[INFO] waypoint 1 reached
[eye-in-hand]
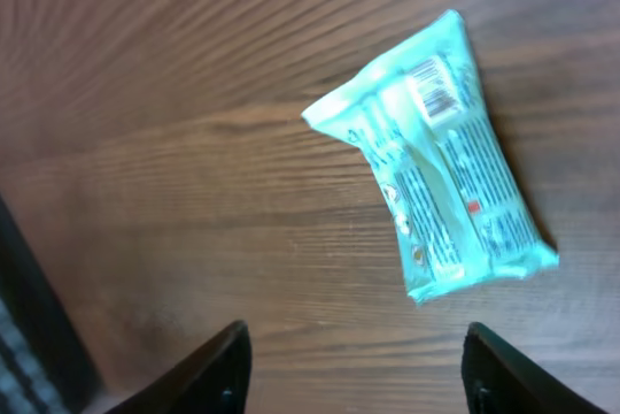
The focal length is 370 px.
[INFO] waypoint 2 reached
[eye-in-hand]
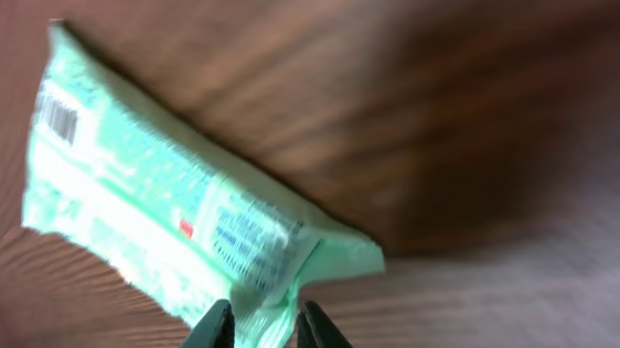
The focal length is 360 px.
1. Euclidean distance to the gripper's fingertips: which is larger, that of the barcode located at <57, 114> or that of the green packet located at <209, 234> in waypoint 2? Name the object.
the barcode
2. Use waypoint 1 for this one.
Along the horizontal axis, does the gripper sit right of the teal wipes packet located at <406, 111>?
nope
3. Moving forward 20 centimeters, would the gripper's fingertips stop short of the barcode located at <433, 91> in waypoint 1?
nope
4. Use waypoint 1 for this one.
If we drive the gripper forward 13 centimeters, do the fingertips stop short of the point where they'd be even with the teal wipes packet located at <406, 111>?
nope
